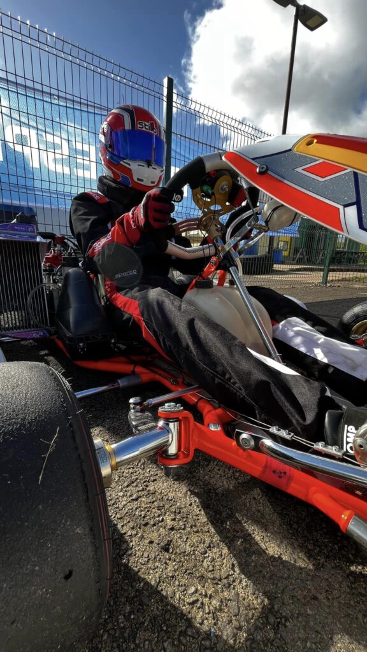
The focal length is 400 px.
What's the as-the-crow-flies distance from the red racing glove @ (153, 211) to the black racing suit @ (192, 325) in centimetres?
44.3 centimeters
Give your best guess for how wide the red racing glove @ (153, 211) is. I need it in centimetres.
10.6 centimeters
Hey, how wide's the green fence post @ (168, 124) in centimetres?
6.0 centimeters
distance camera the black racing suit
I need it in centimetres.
101.9 centimeters
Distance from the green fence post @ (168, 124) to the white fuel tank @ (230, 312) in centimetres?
251.3 centimeters
